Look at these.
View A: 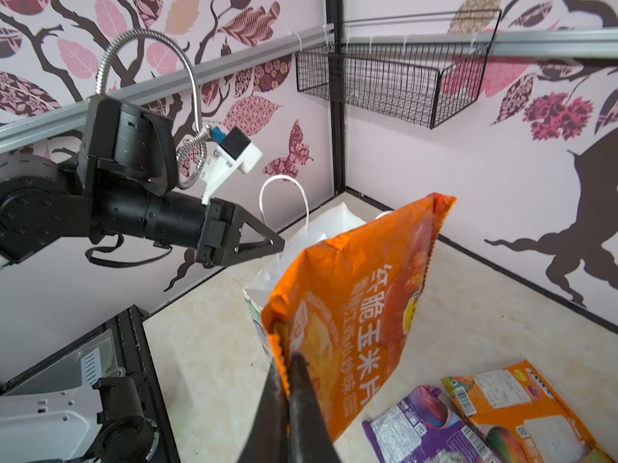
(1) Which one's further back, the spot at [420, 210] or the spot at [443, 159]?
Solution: the spot at [443, 159]
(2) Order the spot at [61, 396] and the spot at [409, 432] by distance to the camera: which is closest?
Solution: the spot at [61, 396]
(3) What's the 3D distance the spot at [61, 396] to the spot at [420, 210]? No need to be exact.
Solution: about 18 in
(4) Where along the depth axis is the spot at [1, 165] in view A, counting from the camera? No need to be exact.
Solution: about 8 in
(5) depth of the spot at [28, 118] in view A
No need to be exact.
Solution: about 15 in
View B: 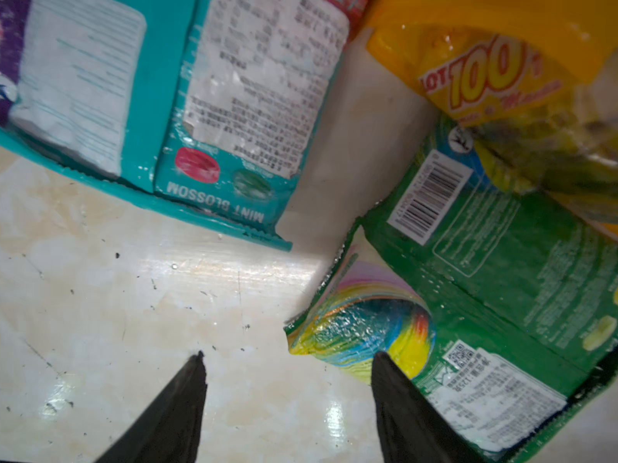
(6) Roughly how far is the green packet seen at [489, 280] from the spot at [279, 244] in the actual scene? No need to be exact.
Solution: about 4 in
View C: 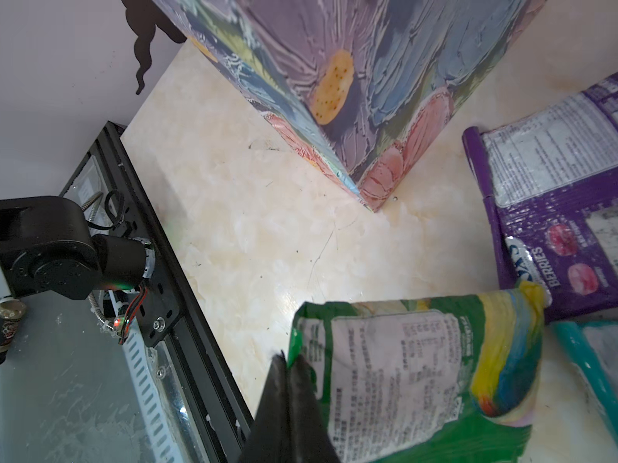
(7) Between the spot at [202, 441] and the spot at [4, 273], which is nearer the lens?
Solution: the spot at [4, 273]
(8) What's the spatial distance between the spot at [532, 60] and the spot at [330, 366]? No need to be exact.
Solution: about 10 in
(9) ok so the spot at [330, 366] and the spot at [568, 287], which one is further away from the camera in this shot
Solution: the spot at [568, 287]
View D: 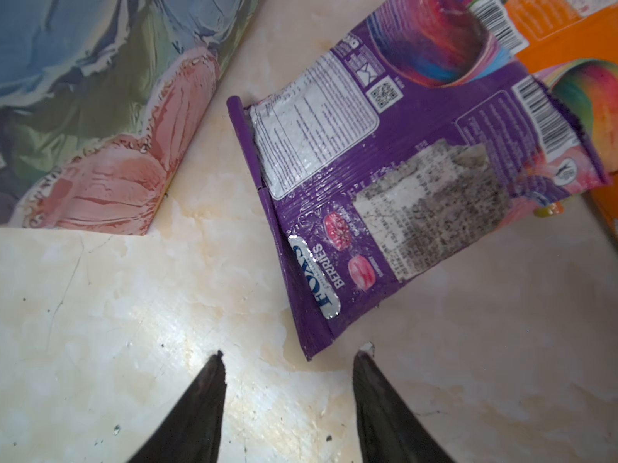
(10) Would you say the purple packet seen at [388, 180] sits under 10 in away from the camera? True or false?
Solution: true
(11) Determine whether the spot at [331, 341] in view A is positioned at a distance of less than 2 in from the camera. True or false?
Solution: false
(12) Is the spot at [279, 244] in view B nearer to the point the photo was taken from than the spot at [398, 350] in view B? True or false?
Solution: true
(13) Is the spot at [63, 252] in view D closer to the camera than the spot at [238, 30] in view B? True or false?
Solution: false
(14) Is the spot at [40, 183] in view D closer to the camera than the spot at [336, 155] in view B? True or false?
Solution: true
